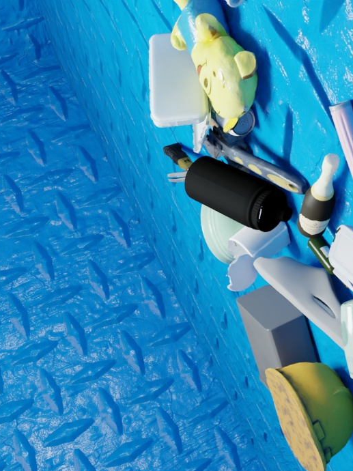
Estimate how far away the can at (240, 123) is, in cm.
107.4
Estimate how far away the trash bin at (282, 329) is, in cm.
136.3
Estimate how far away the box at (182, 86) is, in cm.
110.4
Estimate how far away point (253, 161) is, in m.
1.04
